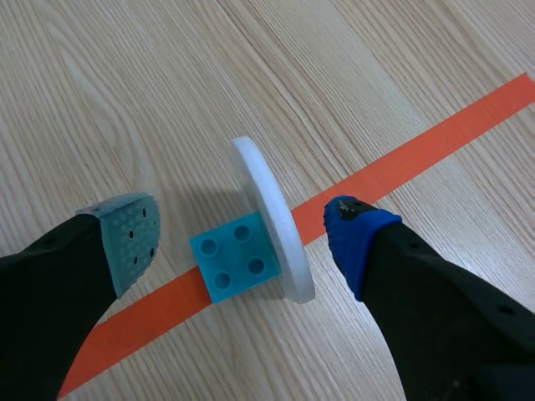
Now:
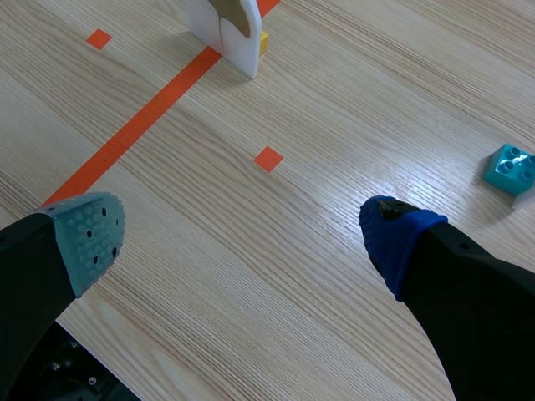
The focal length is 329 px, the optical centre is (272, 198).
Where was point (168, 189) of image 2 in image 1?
out of view
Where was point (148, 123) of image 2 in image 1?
out of view
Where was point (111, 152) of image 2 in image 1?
out of view
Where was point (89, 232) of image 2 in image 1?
on the gripper
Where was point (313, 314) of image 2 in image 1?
out of view
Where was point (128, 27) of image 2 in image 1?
[34, 186]
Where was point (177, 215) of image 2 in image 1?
out of view
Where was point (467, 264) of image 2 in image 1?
on the gripper
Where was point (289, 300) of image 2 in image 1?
out of view
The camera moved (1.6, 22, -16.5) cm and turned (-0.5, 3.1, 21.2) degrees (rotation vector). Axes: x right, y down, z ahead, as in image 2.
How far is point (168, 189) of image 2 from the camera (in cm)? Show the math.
Match in image 1: out of view, so can't triangulate
Estimated depth ≈ 28.8 cm
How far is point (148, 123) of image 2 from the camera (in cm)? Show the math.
Match in image 1: out of view, so can't triangulate
Estimated depth ≈ 30.6 cm
